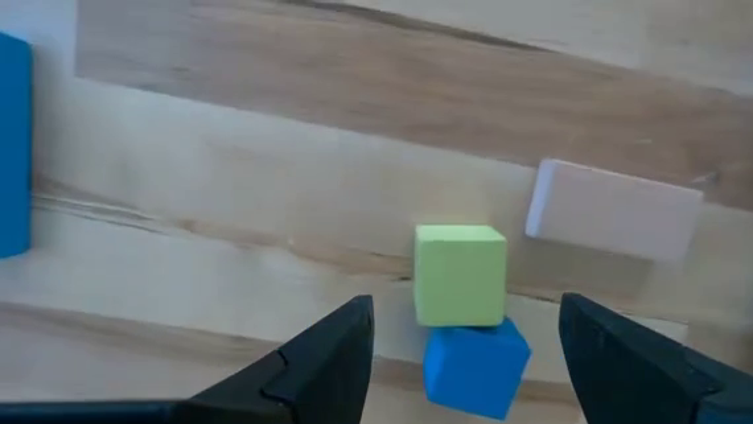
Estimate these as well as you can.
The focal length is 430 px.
width of the tan block at (x=614, y=209) in centimetres? Format: JSON
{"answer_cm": 2.8}
how long is the tan block at (x=614, y=209)
Use centimetres. Format: JSON
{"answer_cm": 6.3}
How far is the green cube at (x=460, y=275) from where the picture was taken in centimetres? Format: JSON
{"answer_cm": 14.2}
What's the straight distance from the tan block at (x=614, y=209) over to the blue cube at (x=477, y=366) in centimetres? Format: JSON
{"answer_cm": 7.7}
